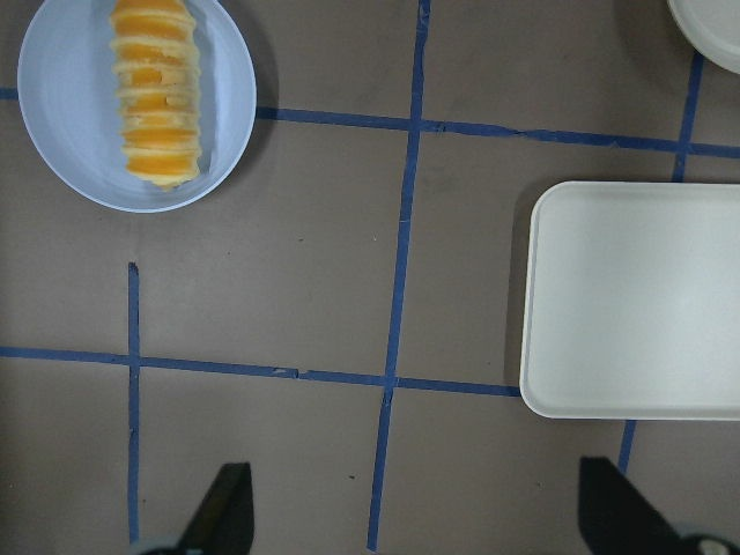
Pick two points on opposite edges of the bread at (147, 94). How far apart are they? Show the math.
Real size ≈ 6.2 cm
Edge pixels: (118, 96), (199, 92)
Size in pixels = sqrt((199 - 118)^2 + (96 - 92)^2) = 81 px
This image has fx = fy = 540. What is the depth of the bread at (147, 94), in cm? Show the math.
Distance = focal length * real size / size in pixels = 540 * 6.2 / 81 = 41.3 cm
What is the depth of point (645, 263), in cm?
48.7
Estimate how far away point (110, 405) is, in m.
0.520
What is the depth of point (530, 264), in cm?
48.6
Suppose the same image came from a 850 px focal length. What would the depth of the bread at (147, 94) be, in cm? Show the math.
Distance = focal length * real size / size in pixels = 850 * 6.2 / 81 = 65.1 cm
